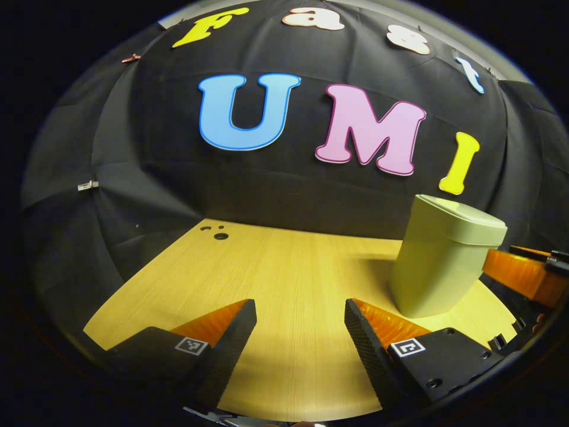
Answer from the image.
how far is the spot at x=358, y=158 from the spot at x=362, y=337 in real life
They're about 59.2 centimeters apart.
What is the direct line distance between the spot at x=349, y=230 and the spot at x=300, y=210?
They're about 21.7 centimeters apart.
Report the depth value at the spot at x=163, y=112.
50.4 centimeters from the camera.
